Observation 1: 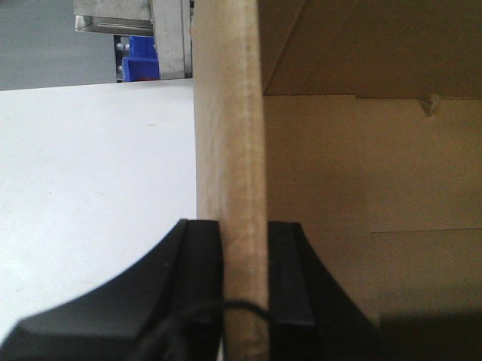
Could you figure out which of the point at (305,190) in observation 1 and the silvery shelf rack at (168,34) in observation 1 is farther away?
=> The silvery shelf rack at (168,34) in observation 1.
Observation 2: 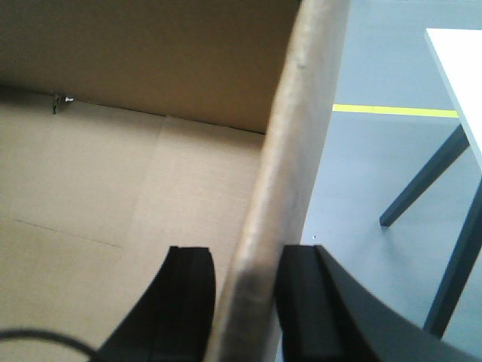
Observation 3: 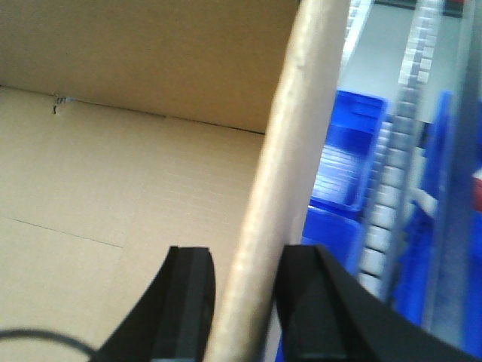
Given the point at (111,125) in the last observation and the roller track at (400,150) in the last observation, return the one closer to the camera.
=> The point at (111,125) in the last observation.
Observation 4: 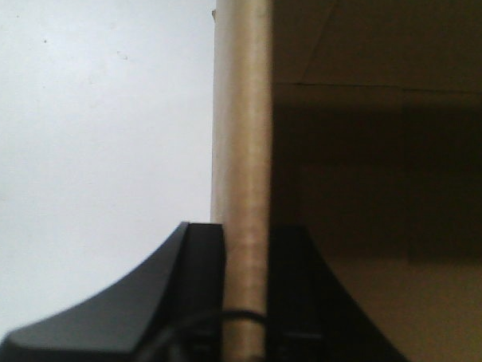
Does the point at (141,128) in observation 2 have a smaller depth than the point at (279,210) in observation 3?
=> No.
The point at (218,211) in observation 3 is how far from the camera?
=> 324 mm.
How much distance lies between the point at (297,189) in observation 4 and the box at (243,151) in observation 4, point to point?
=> 234 mm.
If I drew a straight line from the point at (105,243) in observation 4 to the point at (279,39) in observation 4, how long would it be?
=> 246 mm.
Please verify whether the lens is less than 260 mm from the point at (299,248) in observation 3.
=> Yes.
